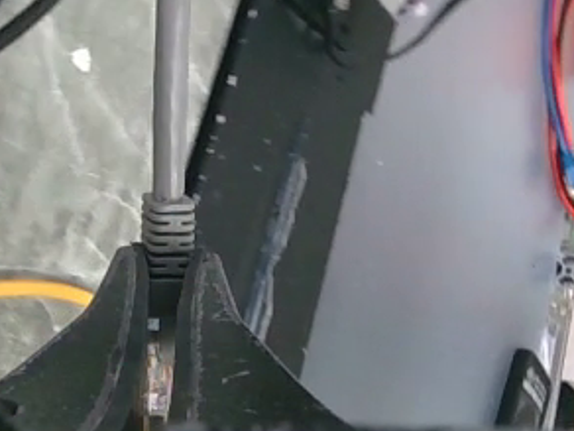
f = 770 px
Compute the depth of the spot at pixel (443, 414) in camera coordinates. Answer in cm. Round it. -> 59 cm
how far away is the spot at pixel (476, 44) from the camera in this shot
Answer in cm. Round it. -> 60 cm
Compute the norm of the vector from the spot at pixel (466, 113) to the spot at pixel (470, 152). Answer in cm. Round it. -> 3 cm
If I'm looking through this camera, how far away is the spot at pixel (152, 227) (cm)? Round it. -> 14 cm
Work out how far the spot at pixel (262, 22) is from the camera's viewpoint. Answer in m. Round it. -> 0.38 m
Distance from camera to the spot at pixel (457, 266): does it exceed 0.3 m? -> Yes
